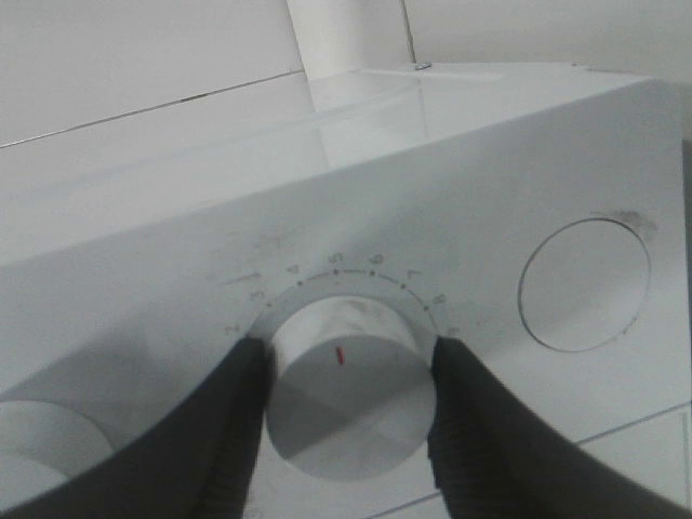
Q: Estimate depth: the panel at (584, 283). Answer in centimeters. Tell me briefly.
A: The depth is 13 centimeters.
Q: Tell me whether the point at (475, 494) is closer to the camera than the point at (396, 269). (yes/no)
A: yes
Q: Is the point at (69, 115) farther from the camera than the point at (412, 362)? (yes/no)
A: yes
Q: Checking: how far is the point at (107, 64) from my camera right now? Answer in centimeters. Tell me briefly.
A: Roughly 68 centimeters.
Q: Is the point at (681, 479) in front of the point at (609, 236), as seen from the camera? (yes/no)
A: no
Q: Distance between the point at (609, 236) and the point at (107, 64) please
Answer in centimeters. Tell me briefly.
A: Best guess: 69 centimeters.
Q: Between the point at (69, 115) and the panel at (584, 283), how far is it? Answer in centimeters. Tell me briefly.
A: approx 69 centimeters
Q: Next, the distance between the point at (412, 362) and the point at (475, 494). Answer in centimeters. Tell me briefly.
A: My estimate is 3 centimeters.
